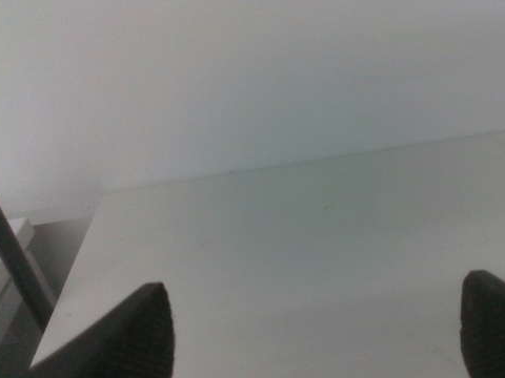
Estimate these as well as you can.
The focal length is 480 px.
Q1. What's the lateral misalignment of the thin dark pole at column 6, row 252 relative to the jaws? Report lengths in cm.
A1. 25.6 centimeters left

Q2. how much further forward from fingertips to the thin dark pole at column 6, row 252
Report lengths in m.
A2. 0.260 meters

